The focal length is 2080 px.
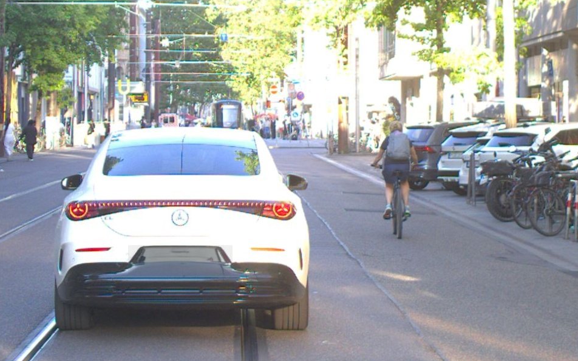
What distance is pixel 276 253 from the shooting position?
13866 millimetres

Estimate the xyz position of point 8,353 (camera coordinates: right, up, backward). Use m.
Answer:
(-1.85, -1.13, -13.65)

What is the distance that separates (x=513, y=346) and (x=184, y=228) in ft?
8.51

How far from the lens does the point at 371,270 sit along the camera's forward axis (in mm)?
21545

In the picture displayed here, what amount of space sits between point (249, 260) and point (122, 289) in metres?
0.86

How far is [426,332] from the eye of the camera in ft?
50.4

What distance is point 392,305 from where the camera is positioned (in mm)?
17603

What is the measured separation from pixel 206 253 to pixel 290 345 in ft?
3.15

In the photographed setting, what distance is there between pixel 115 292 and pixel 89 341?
0.82 m

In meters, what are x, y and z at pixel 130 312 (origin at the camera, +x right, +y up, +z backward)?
(-1.08, -0.90, -14.13)

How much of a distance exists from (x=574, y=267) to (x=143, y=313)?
36.4 ft

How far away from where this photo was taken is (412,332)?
1534 cm

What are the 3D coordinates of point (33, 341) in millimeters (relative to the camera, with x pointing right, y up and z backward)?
(-1785, -1117, -14503)

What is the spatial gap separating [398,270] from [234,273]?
8168mm

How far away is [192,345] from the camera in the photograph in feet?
46.4

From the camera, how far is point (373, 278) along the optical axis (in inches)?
813

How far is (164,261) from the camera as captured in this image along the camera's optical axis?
13.8 meters

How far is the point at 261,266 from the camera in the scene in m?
13.8
